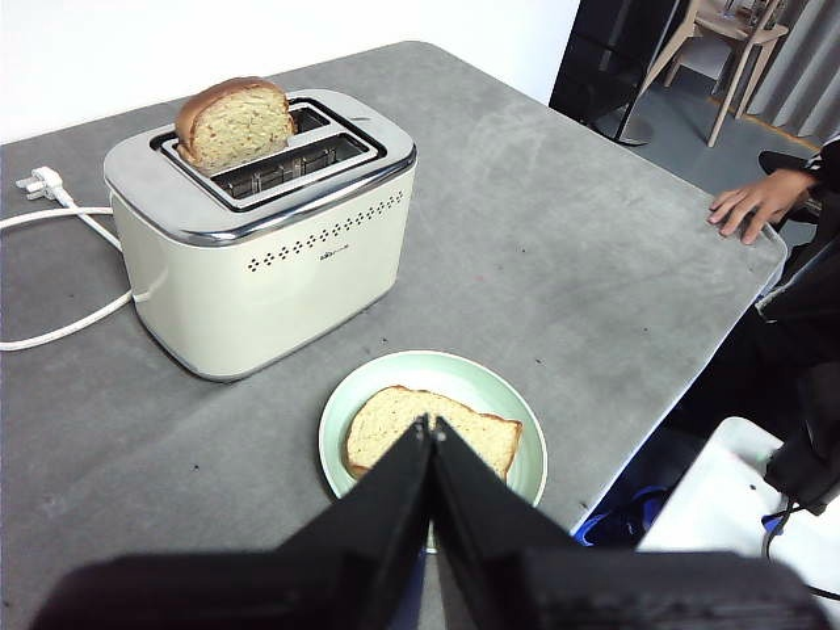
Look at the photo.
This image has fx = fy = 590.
Input: What's the end-to-end length of the bread @ (238, 121)?
Output: 9.7 centimetres
Input: Out of the plate @ (456, 377) and the bread @ (238, 121), which is closer in?
Output: The bread
